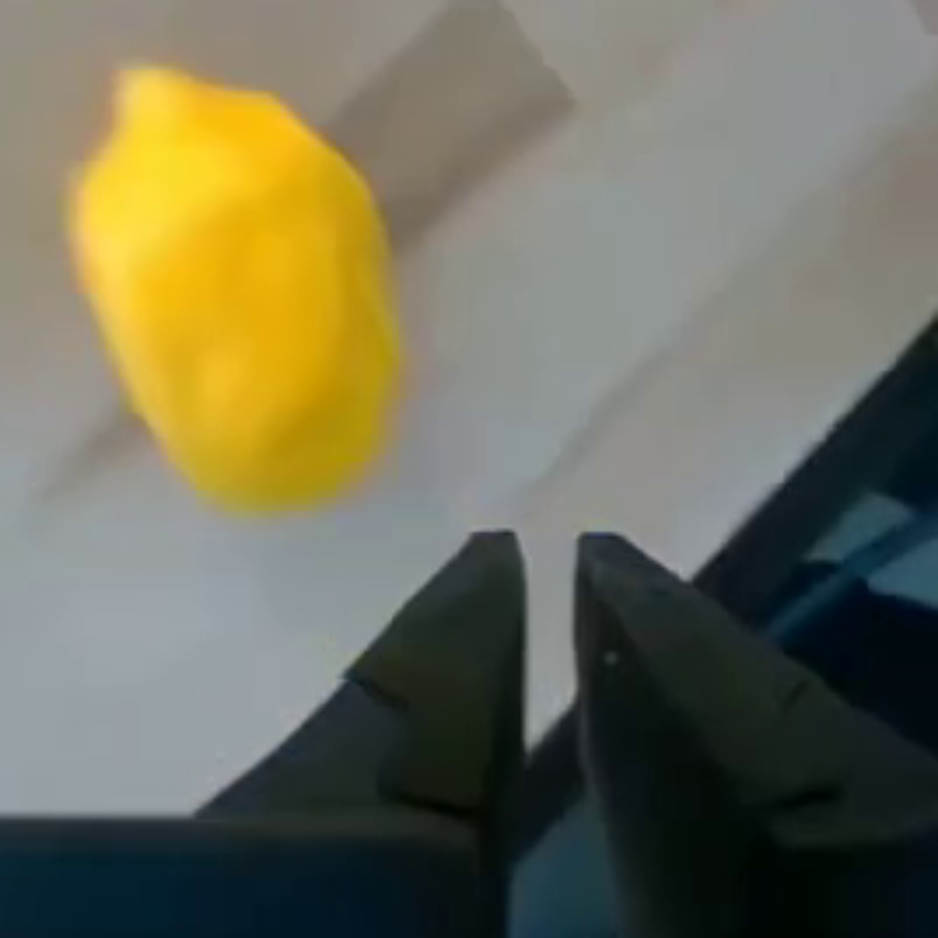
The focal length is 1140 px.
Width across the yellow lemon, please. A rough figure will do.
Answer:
about 42 millimeters
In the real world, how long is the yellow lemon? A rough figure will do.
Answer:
about 68 millimeters
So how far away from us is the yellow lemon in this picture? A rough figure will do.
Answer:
about 151 millimeters
